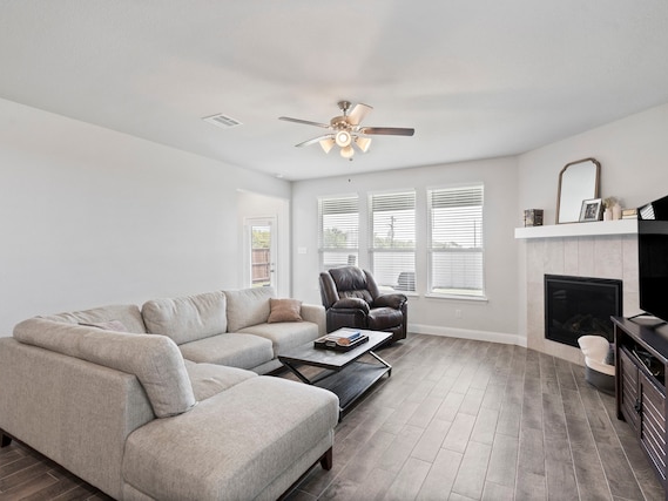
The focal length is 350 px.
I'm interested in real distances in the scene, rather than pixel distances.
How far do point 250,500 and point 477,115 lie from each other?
3.51 metres

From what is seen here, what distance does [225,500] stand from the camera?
1.34 m

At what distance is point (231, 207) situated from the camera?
17.7 ft

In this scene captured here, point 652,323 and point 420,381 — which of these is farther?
point 420,381

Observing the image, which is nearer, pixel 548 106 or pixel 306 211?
pixel 548 106

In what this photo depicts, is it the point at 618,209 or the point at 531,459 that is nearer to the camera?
the point at 531,459

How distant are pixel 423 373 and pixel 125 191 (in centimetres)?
389

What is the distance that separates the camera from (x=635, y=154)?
3.38 meters

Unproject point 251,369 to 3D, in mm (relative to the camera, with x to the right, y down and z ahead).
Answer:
(-767, 1113, 3277)

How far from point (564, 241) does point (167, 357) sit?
4.32 meters

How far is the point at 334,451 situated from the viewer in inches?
89.7

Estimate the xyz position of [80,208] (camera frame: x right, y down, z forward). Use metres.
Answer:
(-2.60, -0.44, 3.66)

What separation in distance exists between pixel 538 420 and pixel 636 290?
6.08 feet

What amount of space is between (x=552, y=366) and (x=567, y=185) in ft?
6.90

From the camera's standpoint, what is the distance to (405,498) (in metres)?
1.82

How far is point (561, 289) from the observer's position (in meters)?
4.09

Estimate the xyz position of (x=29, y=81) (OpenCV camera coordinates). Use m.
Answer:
(-2.38, -1.32, 2.79)

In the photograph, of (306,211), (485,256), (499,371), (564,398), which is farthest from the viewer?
(306,211)

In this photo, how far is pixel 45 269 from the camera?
340 centimetres

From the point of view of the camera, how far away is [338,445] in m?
2.34

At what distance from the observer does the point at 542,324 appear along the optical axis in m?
4.28

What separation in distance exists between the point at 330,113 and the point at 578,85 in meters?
2.08

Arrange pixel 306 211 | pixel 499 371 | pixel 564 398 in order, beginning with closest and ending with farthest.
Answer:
1. pixel 564 398
2. pixel 499 371
3. pixel 306 211
